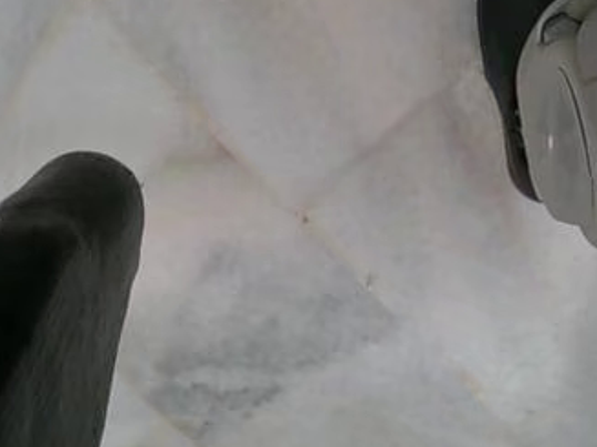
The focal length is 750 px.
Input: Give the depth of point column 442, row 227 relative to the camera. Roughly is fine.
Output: 587 mm
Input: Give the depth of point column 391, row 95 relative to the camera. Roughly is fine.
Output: 564 mm
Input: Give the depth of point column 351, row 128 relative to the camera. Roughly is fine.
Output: 578 mm
